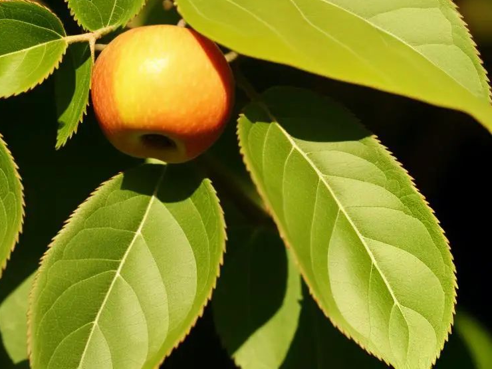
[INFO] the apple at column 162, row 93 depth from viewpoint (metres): 0.303
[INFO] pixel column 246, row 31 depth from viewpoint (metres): 0.285
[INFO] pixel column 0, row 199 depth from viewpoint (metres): 0.316
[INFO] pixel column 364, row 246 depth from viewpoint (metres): 0.308
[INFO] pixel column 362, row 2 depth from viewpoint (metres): 0.310
